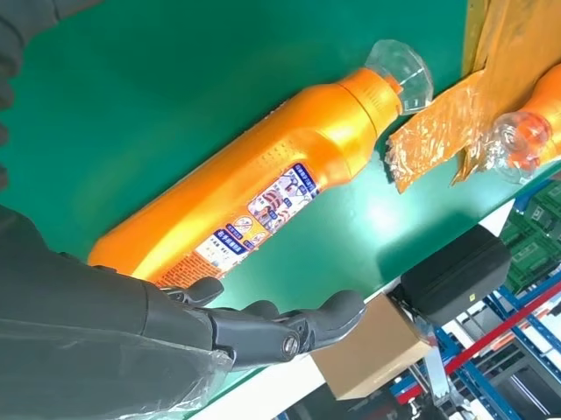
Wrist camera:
Taking depth into account, what's the distance between the spot at x=357, y=105 and the spot at x=285, y=295? (in cm) Answer: about 36.0cm
The spot at x=357, y=105 and the spot at x=230, y=289: which of them is farther from the lens? Answer: the spot at x=230, y=289
Is it the case that the spot at x=331, y=286 lies farther from the camera than the spot at x=413, y=73? Answer: yes
Compare the depth of the spot at x=554, y=109 and the spot at x=43, y=220; which is closer to the camera? Answer: the spot at x=43, y=220
What distance separates the spot at x=285, y=295 from the camera? (in cm) Answer: about 56.9cm
How much distance lies between the spot at x=43, y=220 and the spot at x=331, y=286, point to point? (in cm) Answer: about 46.7cm
